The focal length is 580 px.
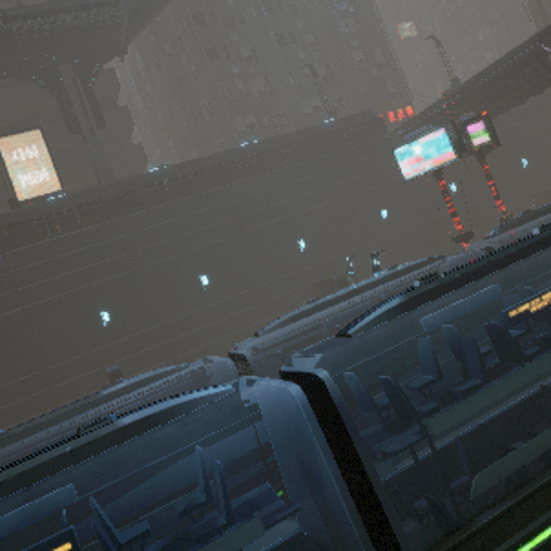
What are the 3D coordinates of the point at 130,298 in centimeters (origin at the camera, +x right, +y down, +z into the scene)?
(-753, 109, 3090)

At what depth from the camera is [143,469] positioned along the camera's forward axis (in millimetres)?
13660

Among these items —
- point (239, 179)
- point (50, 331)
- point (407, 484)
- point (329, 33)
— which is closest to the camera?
point (407, 484)

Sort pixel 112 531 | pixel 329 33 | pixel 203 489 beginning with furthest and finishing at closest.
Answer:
pixel 329 33
pixel 203 489
pixel 112 531

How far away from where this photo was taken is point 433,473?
1069 centimetres

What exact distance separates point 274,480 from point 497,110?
986 inches

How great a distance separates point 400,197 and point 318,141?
21.0ft

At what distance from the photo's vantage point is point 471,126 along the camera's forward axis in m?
23.1

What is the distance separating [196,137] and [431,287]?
41.1m

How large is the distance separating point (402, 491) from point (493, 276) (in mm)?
9453

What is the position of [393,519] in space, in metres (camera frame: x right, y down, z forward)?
(1.50, 3.06, 7.58)

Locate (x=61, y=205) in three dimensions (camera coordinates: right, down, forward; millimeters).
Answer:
(-11171, -3771, 30729)

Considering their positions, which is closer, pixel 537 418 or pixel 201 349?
pixel 537 418

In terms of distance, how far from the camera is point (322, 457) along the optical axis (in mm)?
7608

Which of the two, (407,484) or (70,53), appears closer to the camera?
(407,484)

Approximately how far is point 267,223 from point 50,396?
14.4 metres

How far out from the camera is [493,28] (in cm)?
7479

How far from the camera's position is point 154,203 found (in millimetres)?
32098

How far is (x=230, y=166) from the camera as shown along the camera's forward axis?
111 feet

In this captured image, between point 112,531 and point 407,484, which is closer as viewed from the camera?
point 112,531

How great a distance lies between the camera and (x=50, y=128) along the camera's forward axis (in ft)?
133

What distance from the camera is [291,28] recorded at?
153 feet

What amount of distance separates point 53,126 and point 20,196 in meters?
5.43
